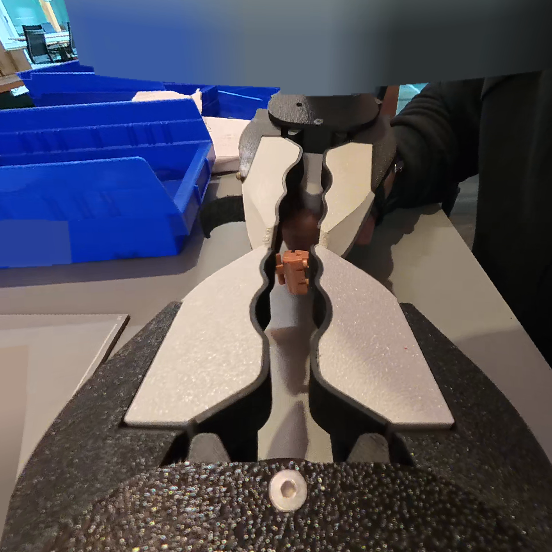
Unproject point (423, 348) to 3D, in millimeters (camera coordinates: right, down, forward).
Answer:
(38, 18, 77)

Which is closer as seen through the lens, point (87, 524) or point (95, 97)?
point (87, 524)

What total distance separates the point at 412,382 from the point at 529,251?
217mm

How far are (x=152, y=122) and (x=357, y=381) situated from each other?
1.480ft

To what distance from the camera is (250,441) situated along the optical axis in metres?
0.177

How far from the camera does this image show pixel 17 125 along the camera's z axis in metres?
0.421

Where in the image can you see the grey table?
[424, 307]

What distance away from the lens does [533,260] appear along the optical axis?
0.214 metres

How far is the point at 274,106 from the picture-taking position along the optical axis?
207mm

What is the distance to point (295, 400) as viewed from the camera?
194mm

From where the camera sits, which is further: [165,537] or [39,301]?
[39,301]

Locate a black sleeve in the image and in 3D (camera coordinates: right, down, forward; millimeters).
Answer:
(433, 153), at (168, -129, 321)

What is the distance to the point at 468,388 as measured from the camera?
0.220ft

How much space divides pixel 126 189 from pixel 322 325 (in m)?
0.234

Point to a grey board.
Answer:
(40, 340)

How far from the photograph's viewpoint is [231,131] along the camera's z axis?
0.497m

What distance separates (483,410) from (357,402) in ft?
0.085

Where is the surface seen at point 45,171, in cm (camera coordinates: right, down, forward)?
(-17.4, -8.0, 25.1)

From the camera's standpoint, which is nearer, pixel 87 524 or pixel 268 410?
pixel 87 524

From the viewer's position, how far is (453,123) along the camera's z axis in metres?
0.328
